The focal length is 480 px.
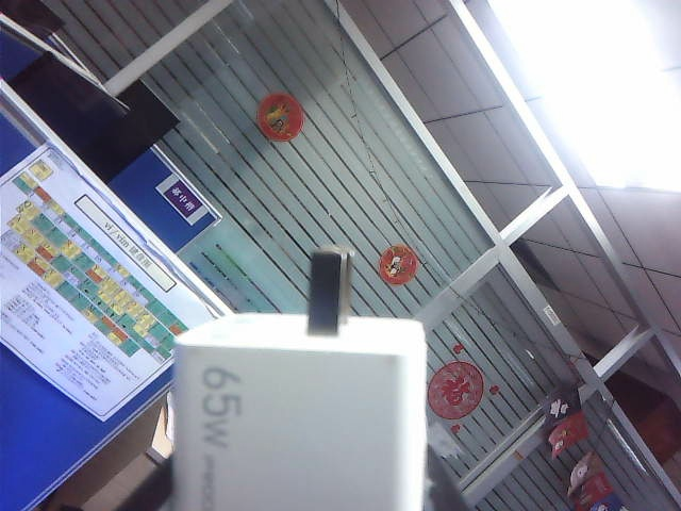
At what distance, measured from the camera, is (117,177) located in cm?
161.2

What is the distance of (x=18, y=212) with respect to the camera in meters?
0.55

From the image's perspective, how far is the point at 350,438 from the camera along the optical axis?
0.08 m

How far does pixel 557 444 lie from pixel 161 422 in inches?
65.78

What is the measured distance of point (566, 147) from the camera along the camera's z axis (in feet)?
7.98

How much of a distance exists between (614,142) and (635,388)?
188.4 centimetres

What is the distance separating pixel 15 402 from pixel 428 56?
2.70 m

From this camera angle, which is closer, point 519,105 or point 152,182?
point 152,182

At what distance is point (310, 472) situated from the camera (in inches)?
3.28

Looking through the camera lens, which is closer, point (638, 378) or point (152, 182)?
point (152, 182)

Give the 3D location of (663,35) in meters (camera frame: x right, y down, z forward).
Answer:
(1.050, -0.741, 1.614)

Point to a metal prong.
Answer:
[331,291]

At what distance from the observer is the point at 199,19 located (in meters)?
1.66

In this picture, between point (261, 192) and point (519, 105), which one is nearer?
point (261, 192)

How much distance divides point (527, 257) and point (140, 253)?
342.1 cm

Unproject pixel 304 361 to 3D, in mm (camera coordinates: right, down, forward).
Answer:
(-8, 18, 83)

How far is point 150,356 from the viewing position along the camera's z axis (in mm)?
612

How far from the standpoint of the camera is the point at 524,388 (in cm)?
223.4
